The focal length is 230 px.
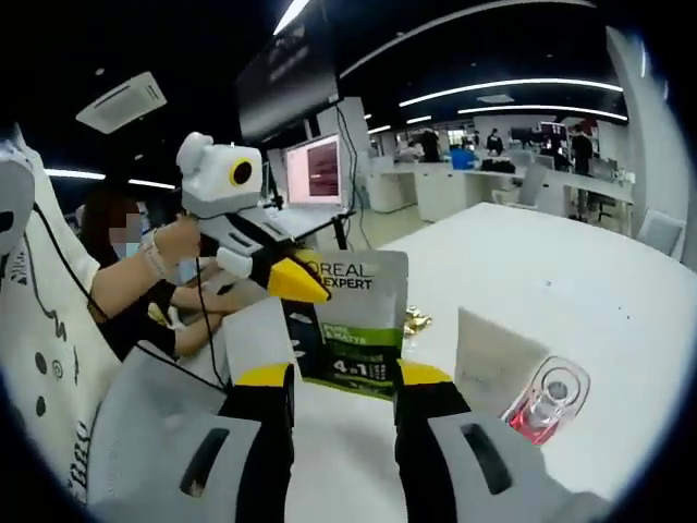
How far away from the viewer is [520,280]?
0.393m

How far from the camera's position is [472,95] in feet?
11.976

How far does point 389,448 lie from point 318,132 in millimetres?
856

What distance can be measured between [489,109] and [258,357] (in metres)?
6.048

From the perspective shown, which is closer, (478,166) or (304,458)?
(304,458)

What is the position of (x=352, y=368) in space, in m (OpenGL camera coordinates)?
(0.007, -0.102, -0.204)

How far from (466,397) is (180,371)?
329 mm

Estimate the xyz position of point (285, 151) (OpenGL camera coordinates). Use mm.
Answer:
(-239, 448, -837)

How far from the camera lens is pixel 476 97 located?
365.3 cm

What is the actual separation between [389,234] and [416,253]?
2229 millimetres

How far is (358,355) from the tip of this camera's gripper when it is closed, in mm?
73

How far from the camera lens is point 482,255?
529 mm

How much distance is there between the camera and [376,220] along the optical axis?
11.424ft

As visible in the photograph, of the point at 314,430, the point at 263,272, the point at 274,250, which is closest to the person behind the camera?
the point at 263,272

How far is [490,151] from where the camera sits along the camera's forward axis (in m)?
4.050

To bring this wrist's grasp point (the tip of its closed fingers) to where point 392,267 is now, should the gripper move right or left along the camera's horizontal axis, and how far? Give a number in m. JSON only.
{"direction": "right", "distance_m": 0.022}

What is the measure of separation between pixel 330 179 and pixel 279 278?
563 mm

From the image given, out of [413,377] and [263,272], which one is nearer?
[413,377]

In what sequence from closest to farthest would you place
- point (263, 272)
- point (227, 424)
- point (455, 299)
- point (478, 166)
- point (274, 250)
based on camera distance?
point (227, 424)
point (263, 272)
point (274, 250)
point (455, 299)
point (478, 166)

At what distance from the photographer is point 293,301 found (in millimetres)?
205

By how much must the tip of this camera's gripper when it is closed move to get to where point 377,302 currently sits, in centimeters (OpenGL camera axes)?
(1.3, 2.6, -4.3)

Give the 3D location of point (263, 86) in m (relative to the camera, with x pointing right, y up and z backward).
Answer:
(-0.285, 0.612, -0.592)

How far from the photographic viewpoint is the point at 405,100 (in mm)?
4229

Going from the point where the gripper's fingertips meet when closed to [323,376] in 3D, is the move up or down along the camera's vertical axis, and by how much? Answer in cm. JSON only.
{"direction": "down", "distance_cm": 6.5}

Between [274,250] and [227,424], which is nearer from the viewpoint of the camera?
[227,424]

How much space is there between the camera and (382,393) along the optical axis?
8.08 inches

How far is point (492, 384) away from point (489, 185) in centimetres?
290.6
